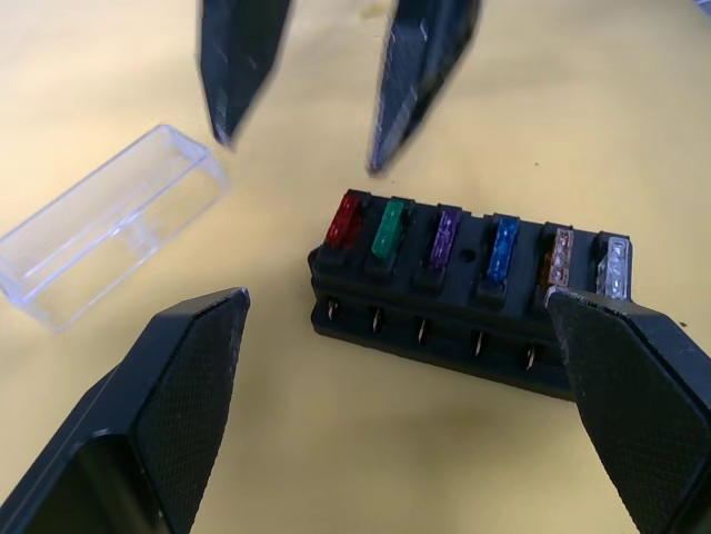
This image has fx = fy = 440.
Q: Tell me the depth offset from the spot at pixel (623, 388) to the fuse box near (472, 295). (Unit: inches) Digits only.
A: 2.1
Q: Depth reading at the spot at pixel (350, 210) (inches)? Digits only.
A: 5.6
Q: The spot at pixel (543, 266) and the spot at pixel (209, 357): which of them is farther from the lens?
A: spot at pixel (543, 266)
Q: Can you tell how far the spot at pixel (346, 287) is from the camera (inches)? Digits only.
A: 5.4
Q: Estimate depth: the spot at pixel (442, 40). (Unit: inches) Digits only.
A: 3.5
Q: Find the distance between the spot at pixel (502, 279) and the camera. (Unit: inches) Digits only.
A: 4.9
